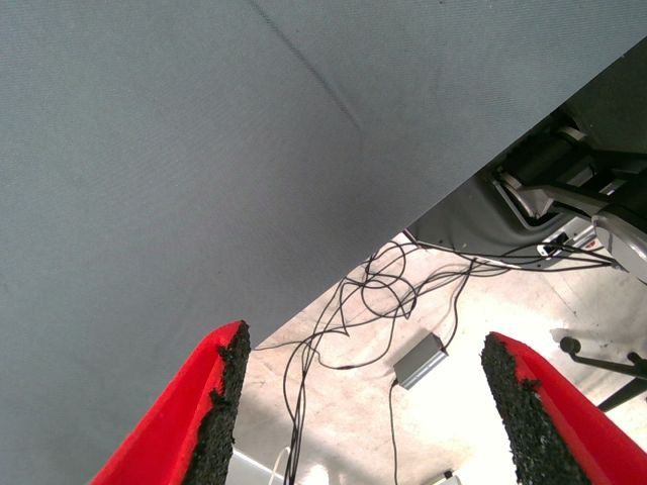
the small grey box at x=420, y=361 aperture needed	10 centimetres
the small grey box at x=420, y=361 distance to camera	144 centimetres
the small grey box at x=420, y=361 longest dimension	23 centimetres
